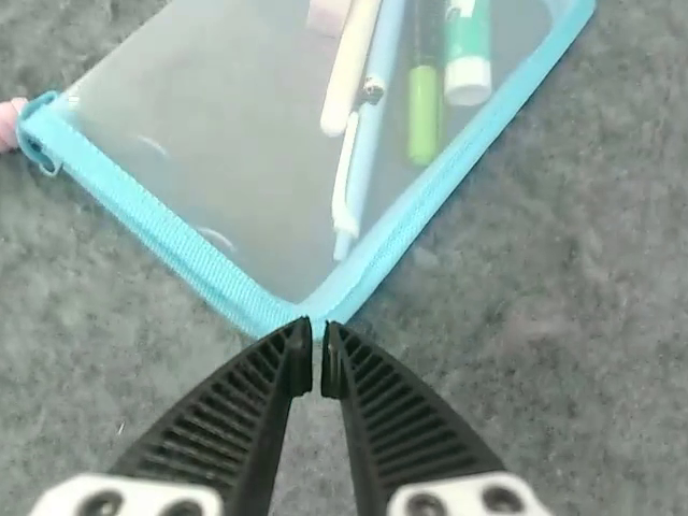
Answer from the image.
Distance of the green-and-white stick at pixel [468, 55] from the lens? ~8.3 in.
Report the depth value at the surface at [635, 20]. ~9.4 in.
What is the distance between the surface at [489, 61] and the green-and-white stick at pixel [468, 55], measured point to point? ~0.6 in.
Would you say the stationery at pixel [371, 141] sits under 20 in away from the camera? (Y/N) Y.
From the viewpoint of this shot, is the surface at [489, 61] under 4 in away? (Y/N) N.
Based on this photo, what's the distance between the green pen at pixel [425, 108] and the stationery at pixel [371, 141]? ~1.2 in.
